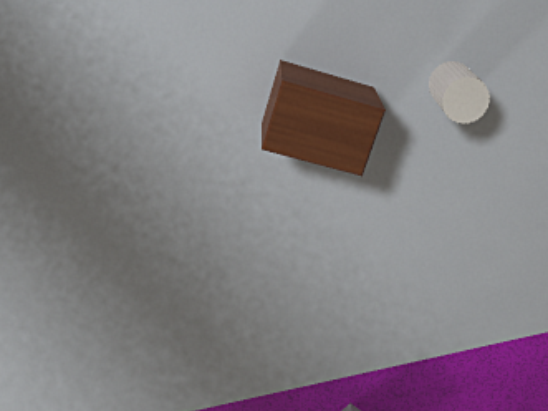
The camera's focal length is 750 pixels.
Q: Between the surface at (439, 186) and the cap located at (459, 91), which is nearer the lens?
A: the cap located at (459, 91)
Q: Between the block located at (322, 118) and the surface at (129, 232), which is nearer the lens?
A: the block located at (322, 118)
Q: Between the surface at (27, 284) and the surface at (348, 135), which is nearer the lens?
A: the surface at (348, 135)
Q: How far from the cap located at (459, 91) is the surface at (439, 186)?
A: approximately 2.4 in
